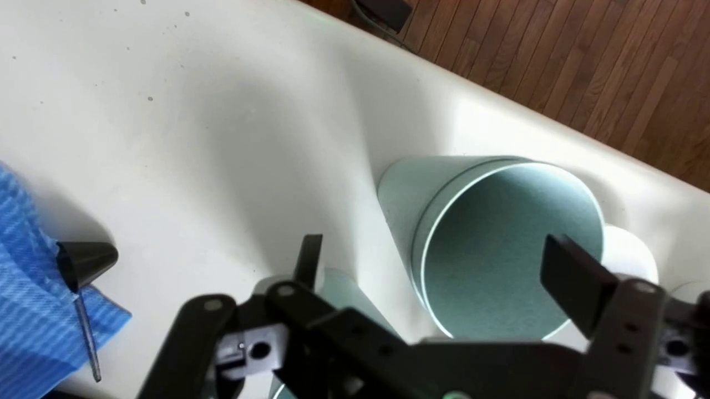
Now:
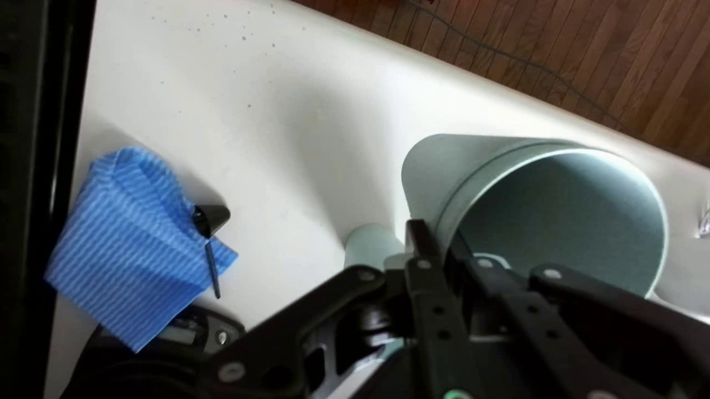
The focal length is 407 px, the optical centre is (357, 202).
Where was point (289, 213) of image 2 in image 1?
[209, 253]
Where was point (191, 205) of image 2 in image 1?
[52, 243]
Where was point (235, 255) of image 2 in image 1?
[126, 316]
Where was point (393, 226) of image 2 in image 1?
[355, 273]
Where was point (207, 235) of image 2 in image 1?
[74, 287]
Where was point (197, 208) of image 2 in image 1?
[62, 247]
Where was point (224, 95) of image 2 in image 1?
[110, 80]
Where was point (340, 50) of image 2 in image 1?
[282, 27]
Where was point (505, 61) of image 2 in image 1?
hidden
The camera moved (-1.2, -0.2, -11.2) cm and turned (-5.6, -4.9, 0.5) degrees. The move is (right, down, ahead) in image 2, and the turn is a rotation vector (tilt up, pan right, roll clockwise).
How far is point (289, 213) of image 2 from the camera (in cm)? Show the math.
Same point in image 1: (209, 253)
Lens distortion: small
Without the rotation = (209, 253) rotated by (5.6, 4.9, -0.5) degrees = (249, 213)
Parallax in x = 249 - 289 = -40 px
Pixels from centre = 249 - 357 = -108 px
Depth = (focal length * move right - pixels from centre * move ahead) / parallax = (407 * (-1.2) - (-108) * (-11.2)) / (-40) = (-488.4 - 1209.6) / (-40) = -1698 / (-40) = 42.5 cm
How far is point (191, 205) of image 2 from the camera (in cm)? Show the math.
Same point in image 1: (52, 243)
Lens distortion: small
Without the rotation = (52, 243) rotated by (5.6, 4.9, -0.5) degrees = (105, 204)
Parallax in x = 105 - 191 = -86 px
Pixels from centre = 105 - 357 = -252 px
Depth = (focal length * move right - pixels from centre * move ahead) / parallax = (407 * (-1.2) - (-252) * (-11.2)) / (-86) = (-488.4 - 2822.4) / (-86) = -3310.8 / (-86) = 38.5 cm
